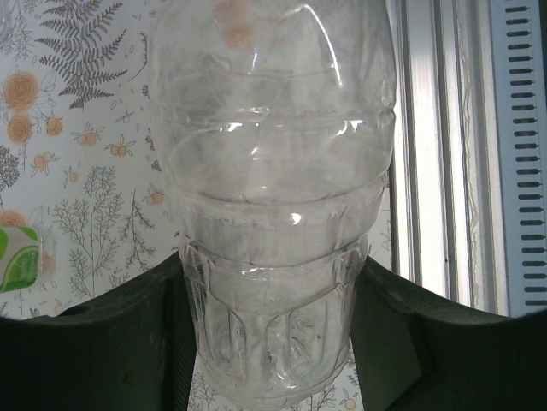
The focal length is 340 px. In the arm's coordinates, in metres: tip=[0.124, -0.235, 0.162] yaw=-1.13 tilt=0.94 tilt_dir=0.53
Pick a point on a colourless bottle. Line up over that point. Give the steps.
Colourless bottle: pixel (271, 214)
Where the gripper would land: (273, 248)
Gap right in the image ≈ 0.010 m
Gap up in the image ≈ 0.013 m
Image right, in the arm's axes = (cos(yaw), sin(yaw)) = (cos(-1.13), sin(-1.13)) = (0.427, -0.904)
Image up, in the arm's axes = (-sin(yaw), cos(yaw)) = (0.904, 0.427)
Move = gap right * image right + gap up * image up = 0.010 * (0.427, -0.904) + 0.013 * (0.904, 0.427) = (0.016, -0.003) m
New position = tip + move = (0.124, -0.235) + (0.016, -0.003) = (0.140, -0.238) m
Distance to move = sqrt(0.016^2 + (-0.003)^2) = 0.016 m
Already lined up (within 0.02 m)? 0.016 < 0.02, so yes
